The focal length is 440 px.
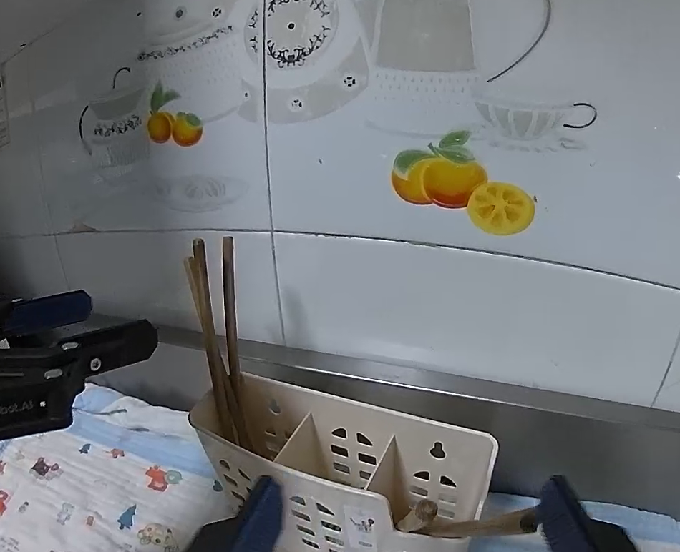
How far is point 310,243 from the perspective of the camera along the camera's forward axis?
0.351 meters

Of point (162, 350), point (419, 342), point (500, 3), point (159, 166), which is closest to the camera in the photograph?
point (500, 3)

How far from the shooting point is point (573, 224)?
0.267m

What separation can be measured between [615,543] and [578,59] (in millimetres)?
268

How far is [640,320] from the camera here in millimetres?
269

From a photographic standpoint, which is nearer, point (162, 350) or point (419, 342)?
point (419, 342)

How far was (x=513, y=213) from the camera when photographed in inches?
11.11

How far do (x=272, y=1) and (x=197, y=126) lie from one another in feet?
0.392

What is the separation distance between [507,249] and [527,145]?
76mm

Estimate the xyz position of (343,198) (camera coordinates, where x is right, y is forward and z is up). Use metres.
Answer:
(0.001, 0.326, 0.058)

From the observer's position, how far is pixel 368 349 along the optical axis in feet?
1.215

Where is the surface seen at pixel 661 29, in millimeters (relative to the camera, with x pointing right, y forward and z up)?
(187, 193, 173)

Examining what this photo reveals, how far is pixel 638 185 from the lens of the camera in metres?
0.239

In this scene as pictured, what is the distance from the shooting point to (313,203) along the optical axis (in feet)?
1.103

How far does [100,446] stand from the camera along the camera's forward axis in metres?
0.438

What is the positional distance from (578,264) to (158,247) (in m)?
0.372

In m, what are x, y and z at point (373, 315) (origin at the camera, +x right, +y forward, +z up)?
(0.027, 0.356, -0.032)

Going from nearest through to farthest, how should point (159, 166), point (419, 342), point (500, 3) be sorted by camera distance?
1. point (500, 3)
2. point (419, 342)
3. point (159, 166)

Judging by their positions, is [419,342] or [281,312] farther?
[281,312]

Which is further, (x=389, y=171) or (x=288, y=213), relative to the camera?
(x=288, y=213)

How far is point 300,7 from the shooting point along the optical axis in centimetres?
27.8

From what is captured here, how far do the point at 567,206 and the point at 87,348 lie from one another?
285 mm

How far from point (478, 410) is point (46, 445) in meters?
0.512
